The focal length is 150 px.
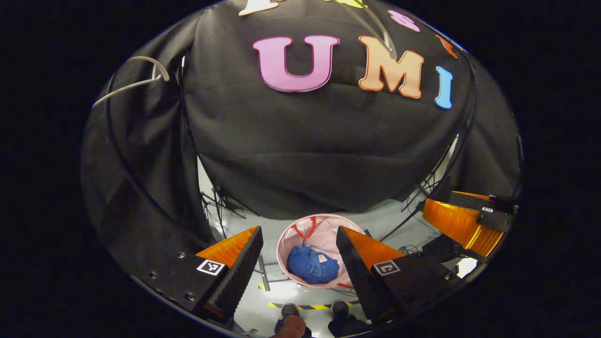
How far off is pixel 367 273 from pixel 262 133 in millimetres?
581

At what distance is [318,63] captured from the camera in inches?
14.49

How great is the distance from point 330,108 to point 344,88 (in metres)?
0.098

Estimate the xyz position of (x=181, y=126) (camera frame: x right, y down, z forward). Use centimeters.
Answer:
(-52.9, -22.6, 48.1)

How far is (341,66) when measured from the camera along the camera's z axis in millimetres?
368

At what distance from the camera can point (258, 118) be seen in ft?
1.685

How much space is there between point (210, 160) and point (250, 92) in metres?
0.431

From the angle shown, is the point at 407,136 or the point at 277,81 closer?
the point at 277,81

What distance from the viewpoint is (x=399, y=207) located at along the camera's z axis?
97.2cm

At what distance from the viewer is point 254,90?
0.442 m

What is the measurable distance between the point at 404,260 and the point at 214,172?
854 millimetres

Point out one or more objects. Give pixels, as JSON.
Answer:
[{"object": "bare white hanger", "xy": [134, 80]}, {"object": "blue garment", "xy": [312, 265]}, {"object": "round pink laundry hamper", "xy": [286, 234]}]

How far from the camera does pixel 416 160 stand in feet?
1.974

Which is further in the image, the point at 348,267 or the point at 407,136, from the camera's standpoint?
the point at 407,136

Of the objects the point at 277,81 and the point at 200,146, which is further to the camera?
the point at 200,146

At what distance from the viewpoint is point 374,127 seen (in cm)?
52.1

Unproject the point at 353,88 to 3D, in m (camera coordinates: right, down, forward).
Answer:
(0.181, -0.328, 0.420)

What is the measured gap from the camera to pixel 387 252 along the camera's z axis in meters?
0.085
